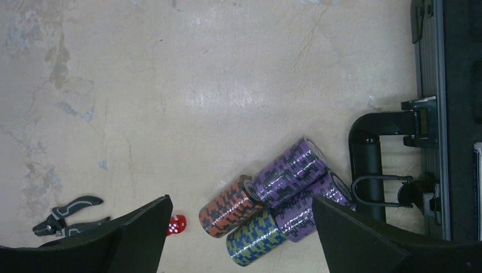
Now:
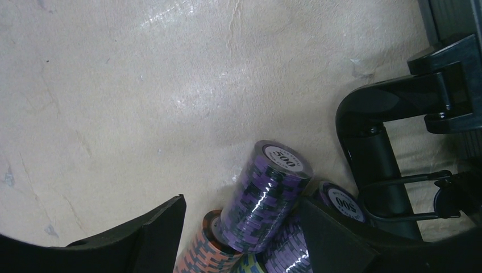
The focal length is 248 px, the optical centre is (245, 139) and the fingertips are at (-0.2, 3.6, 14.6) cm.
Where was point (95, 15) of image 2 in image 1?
[209, 21]
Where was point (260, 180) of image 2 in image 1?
[300, 157]
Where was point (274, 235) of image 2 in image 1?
[289, 198]
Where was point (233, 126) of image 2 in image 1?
[279, 119]
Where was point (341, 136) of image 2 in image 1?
[350, 141]
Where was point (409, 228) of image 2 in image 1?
[379, 212]
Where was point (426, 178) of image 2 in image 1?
[397, 178]
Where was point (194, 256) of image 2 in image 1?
[226, 200]
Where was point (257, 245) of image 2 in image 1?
[275, 201]
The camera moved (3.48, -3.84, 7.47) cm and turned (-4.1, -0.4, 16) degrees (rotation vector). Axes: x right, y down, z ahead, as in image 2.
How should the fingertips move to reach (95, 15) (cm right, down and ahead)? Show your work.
Match in image 1: (209, 21)
Lens distortion: small
With the camera's turn undone = (209, 21) rotated by (4.1, 0.4, -16) degrees = (175, 14)
Disparity in x = 175 - 95 = 80 px
Pixels from centre = 175 - 245 = -70 px
Depth = (focal length · move right - pixels from centre · move ahead) / disparity = (248 · 3.48 - (-70) · 7.47) / 80 = (863.04 - (-522.9)) / 80 = 1385.94 / 80 = 17.3 cm
Right of the camera ≈ -10.6 cm
Down from the camera ≈ -8.8 cm
Offset = (right, down, depth) - fingertips = (-10.6, -8.8, 17.3) - (-0.2, 3.6, 14.6) = (-10.4, -12.4, 2.7) cm
Is that point where the fingertips would close? no
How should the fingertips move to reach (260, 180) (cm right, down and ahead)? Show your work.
Match in image 1: (300, 157)
Lens distortion: small
With the camera's turn undone = (300, 157) rotated by (4.1, 0.4, -16) degrees = (302, 123)
Disparity in y = 123 - 180 = -57 px
Pixels from centre = 123 - 139 = -16 px
Depth = (focal length · move down - pixels from centre · move ahead) / disparity = (248 · (-3.84) - (-16) · 7.47) / (-57) = (-952.32 - (-119.52)) / (-57) = -832.8 / (-57) = 14.6 cm
Right of the camera = (x - centre x) · depth / focal length = (260 - 245) · 14.6 / 248 = 0.9 cm
Down from the camera = (y - centre y) · depth / focal length = (180 - 139) · 14.6 / 248 = 2.4 cm
Offset = (right, down, depth) - fingertips = (0.9, 2.4, 14.6) - (-0.2, 3.6, 14.6) = (1.1, -1.2, 0.0) cm
Is that point where the fingertips would close? maybe
